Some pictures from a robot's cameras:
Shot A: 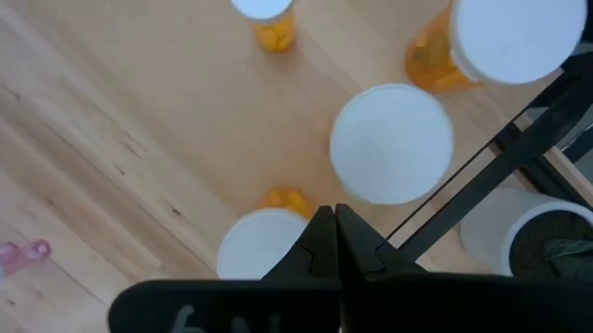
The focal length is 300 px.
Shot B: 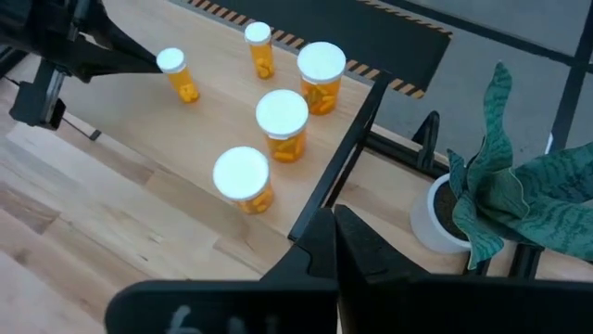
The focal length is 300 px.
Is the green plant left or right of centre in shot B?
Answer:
Right.
